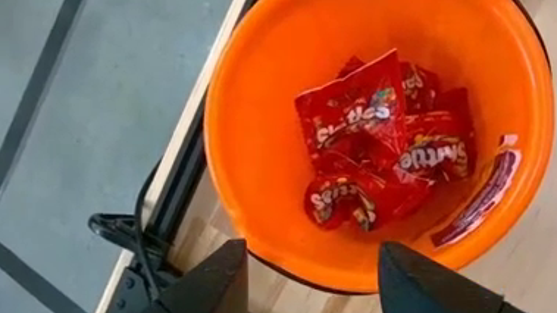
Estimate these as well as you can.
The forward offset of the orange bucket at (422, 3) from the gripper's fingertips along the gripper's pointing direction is 0.171 metres.
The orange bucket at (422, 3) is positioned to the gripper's right.
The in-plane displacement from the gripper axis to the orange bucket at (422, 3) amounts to 0.069 metres right and 0.057 metres up.
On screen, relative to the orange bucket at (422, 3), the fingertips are lower.
